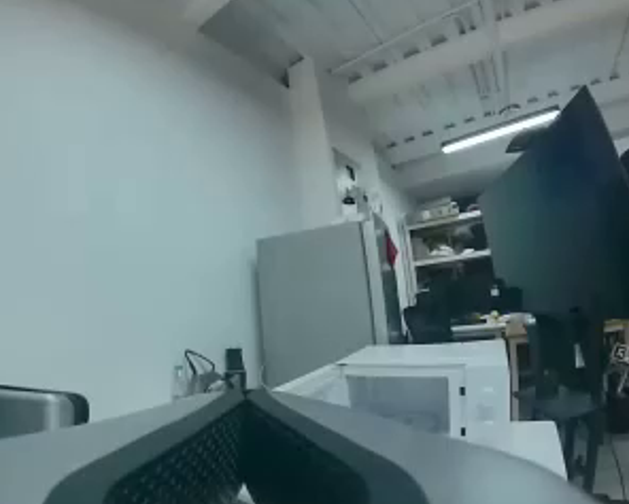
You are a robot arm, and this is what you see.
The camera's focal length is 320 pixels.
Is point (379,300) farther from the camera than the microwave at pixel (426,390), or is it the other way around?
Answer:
point (379,300)
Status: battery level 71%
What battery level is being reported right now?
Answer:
The battery level is reported as 71%.
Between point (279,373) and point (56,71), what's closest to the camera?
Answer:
point (56,71)
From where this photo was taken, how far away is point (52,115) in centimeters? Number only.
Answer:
84.8
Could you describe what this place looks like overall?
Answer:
It looks like an indoor workspace with pale walls, exposed ceiling beams and a bright strip light. A white microwave and a tall grey cabinet-like appliance stand near the middle, with cluttered shelves and a large dark panel toward the right. Part of the gripper fills the bottom of the view.
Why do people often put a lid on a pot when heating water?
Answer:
A lid keeps the heat in, so the water boils sooner.
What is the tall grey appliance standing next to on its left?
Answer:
It stands next to a plain pale wall.
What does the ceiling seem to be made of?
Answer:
It looks like corrugated metal panels with beams running beneath them.
